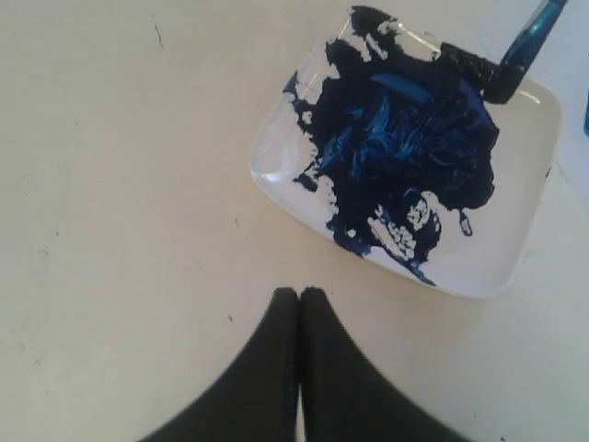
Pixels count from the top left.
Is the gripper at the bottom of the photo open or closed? Closed, or nearly so
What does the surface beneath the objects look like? It is a plain, pale off-white or beige surface with a few small dark marks.
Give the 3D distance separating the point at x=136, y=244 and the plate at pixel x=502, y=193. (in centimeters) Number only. 31.3
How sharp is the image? The image is somewhat soft and low in detail, though the main shapes are still clear.
